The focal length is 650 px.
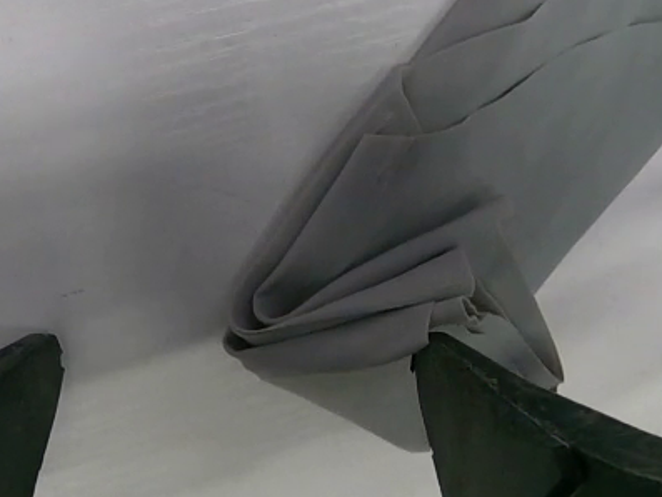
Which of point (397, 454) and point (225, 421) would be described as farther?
point (397, 454)

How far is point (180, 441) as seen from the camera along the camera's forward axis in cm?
17.0

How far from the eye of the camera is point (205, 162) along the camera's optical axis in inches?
5.63

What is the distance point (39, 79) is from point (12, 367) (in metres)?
0.055

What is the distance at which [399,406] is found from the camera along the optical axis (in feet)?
0.619

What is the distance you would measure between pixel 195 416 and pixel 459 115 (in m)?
0.101

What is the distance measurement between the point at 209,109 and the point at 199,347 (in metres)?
0.060

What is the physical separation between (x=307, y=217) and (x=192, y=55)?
0.047m

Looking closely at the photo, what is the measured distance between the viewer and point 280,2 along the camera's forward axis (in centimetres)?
13.6

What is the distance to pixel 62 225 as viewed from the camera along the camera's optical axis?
13.4 cm

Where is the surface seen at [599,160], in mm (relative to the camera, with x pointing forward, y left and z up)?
(185, -72, 24)

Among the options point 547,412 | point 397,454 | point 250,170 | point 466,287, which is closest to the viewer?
point 547,412

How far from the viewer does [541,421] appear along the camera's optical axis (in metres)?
0.093

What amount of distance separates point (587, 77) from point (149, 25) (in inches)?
4.28

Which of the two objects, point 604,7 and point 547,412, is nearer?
point 547,412

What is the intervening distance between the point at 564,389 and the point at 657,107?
98 mm

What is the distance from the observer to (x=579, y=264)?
20.9cm

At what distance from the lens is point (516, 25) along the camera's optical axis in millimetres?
155

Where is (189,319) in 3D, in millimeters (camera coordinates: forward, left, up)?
(157, 35, -17)

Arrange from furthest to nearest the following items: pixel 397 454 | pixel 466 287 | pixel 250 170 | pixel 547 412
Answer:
pixel 397 454, pixel 466 287, pixel 250 170, pixel 547 412

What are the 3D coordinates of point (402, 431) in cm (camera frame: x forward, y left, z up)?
(19.9, -2.1, -5.5)

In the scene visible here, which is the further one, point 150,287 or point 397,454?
point 397,454

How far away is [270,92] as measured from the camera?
5.64 inches
